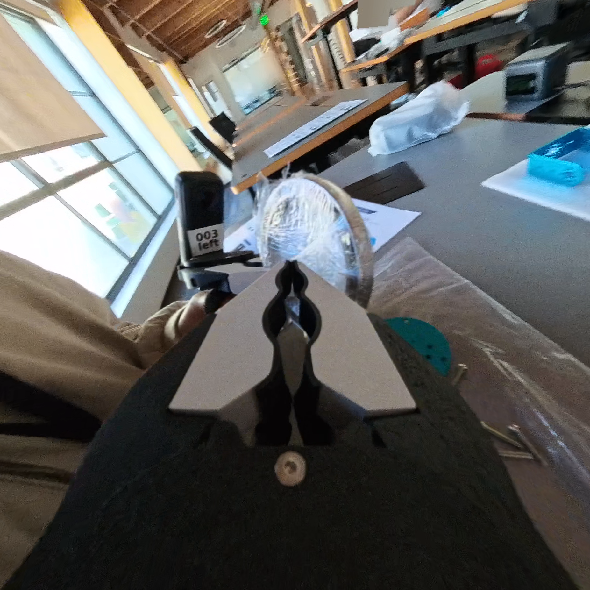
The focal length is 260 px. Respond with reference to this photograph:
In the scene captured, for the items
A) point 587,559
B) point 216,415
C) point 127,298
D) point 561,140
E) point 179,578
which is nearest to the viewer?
point 179,578

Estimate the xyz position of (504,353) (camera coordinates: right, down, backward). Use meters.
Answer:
(0.161, 0.044, -0.196)

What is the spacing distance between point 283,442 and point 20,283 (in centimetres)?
29.5

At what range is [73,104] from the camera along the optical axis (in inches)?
103.38

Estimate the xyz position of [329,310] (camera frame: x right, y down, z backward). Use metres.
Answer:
(0.013, 0.006, -0.097)

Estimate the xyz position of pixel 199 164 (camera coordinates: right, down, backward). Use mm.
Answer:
(-1718, -2357, -4610)

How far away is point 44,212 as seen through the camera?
204.5 centimetres

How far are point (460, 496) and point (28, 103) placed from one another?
11.132 ft

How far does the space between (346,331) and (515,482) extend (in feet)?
0.522

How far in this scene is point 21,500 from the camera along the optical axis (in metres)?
0.158

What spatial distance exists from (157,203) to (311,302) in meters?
4.482

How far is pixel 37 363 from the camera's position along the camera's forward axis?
0.699 feet

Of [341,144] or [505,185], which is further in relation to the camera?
[341,144]

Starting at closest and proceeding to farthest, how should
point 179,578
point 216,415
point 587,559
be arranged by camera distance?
1. point 179,578
2. point 216,415
3. point 587,559

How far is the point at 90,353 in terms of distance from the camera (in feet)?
0.863

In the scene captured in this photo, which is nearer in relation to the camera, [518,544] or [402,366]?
[518,544]

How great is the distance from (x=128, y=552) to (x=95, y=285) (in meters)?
2.699

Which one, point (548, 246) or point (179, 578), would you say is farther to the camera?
point (548, 246)

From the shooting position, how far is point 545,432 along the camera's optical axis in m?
0.158

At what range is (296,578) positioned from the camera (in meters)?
0.038

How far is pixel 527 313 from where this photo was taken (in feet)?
0.681

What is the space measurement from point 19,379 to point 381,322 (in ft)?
0.858

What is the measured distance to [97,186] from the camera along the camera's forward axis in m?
2.780
